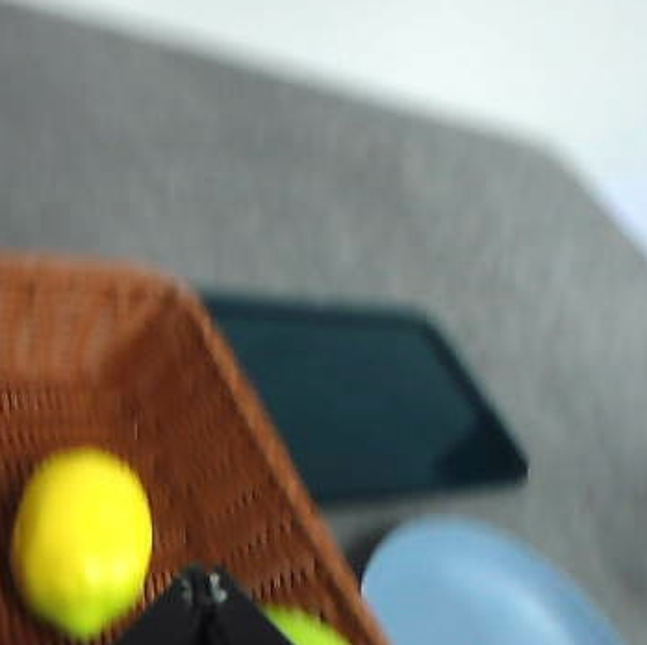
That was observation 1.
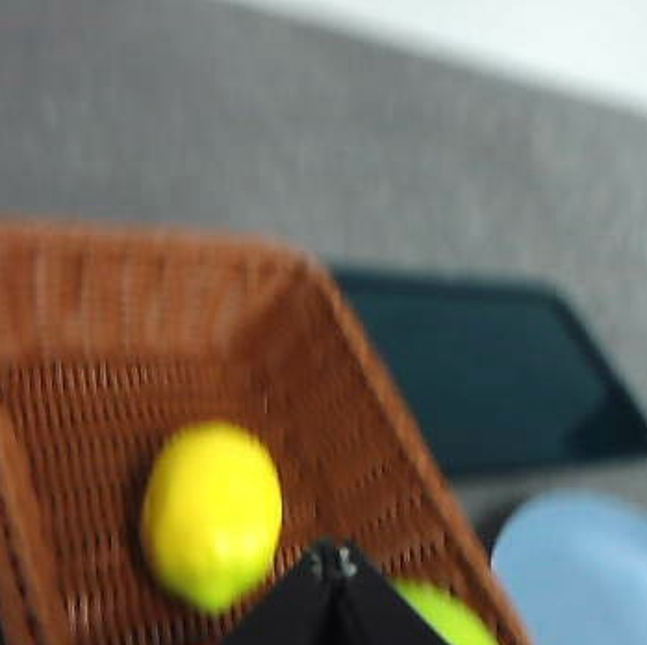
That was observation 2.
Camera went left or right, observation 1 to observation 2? left
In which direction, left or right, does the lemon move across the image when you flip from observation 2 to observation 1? left
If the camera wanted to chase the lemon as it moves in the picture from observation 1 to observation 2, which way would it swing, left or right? right
